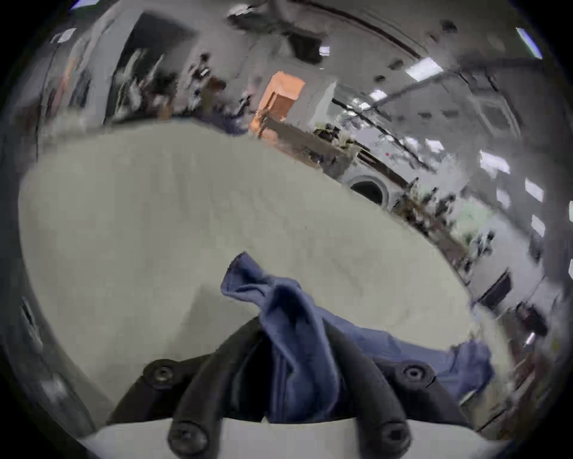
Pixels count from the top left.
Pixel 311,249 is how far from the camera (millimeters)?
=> 310 millimeters
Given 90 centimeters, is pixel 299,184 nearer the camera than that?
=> yes
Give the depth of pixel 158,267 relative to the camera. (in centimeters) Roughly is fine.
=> 16 centimeters
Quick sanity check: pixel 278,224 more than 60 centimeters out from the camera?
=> no
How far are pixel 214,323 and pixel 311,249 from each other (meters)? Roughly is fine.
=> 0.21 meters
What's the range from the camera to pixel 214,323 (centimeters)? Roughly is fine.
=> 14 centimeters
